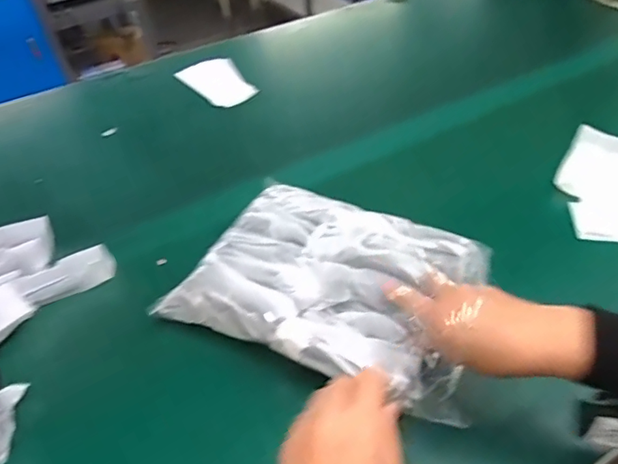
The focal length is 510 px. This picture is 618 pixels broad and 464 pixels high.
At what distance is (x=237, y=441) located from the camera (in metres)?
0.653

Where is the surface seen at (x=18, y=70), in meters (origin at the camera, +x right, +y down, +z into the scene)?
(-1.163, -0.646, 2.048)

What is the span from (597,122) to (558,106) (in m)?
0.111

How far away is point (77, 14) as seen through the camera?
83.54 inches

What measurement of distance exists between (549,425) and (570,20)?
3.684 feet

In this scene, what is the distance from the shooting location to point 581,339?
34.8 centimetres

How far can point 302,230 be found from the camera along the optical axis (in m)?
0.548

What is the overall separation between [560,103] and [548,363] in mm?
1217

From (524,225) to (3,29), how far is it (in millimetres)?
1986

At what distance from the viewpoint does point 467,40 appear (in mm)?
1738

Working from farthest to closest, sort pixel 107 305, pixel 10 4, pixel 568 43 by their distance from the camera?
pixel 10 4 → pixel 568 43 → pixel 107 305

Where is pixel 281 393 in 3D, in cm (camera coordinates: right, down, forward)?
(-3.6, 21.1, 66.6)

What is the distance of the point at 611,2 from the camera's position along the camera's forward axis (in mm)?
1094

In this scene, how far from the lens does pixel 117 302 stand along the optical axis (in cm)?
65.2

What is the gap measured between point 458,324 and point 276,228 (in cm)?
23.6

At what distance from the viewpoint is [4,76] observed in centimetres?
202.7

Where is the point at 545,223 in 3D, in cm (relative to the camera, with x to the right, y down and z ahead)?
(50.2, -1.7, 108.6)

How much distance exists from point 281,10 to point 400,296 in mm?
2455

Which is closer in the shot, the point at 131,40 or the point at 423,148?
the point at 423,148

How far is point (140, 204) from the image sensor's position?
3.911ft

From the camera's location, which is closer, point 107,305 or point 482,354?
point 482,354

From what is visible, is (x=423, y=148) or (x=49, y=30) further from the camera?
(x=49, y=30)

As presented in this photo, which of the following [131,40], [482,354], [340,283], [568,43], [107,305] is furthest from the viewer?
[131,40]
